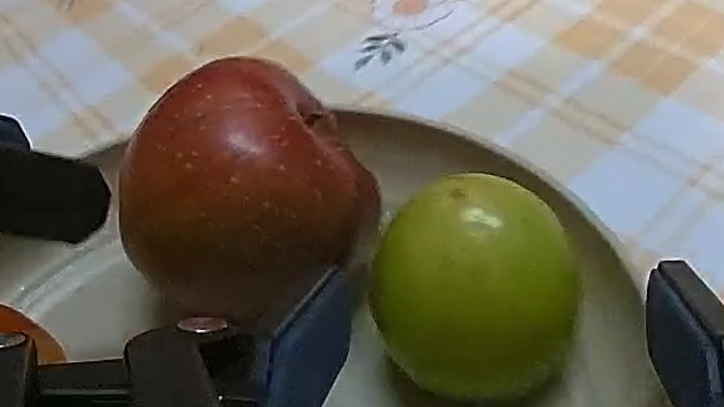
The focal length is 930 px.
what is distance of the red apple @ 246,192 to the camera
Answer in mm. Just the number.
189
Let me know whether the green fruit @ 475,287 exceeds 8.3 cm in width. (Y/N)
N
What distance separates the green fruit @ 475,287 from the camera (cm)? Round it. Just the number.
18
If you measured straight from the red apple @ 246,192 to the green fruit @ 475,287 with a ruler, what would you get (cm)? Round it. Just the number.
5
